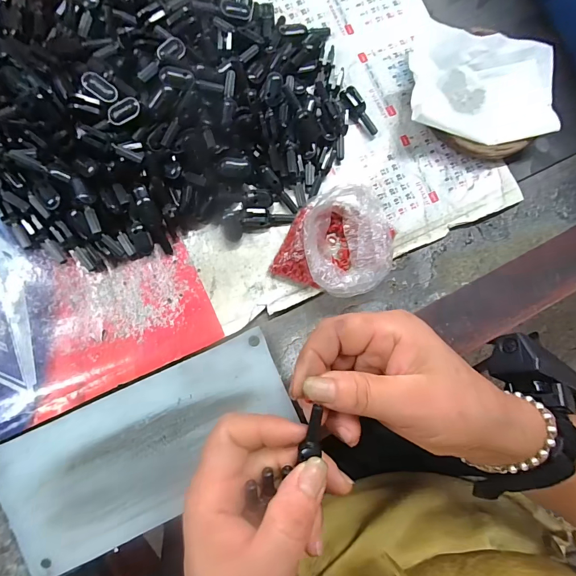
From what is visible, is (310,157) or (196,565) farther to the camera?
(310,157)

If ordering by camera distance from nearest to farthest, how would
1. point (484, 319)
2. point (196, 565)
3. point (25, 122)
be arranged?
point (196, 565) → point (25, 122) → point (484, 319)

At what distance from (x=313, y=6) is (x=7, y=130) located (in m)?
0.259

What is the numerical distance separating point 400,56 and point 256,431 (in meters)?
0.323

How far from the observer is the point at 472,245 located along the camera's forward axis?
30.4 centimetres

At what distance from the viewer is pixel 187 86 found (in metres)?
0.248

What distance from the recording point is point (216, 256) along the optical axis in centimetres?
27.5

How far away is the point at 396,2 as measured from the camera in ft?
1.050

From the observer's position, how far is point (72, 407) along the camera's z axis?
0.812 feet

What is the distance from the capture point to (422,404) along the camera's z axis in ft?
0.590

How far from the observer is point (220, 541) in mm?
170

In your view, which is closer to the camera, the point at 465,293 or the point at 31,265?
the point at 31,265

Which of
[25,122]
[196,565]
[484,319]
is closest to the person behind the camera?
[196,565]

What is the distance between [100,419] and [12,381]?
0.066 metres

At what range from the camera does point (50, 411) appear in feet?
0.807

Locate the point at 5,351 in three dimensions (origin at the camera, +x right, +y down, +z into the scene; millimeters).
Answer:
(-196, 44, 252)

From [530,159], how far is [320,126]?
0.622 ft

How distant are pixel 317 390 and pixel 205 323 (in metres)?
0.114

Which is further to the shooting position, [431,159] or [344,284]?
[431,159]

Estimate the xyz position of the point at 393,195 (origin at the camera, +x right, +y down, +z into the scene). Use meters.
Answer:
(0.086, -0.076, 0.297)

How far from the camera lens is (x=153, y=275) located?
268 mm

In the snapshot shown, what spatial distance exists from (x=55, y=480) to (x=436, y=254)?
1.060ft

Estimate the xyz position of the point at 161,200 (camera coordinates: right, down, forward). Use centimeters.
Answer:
(-8.9, -6.2, 25.6)
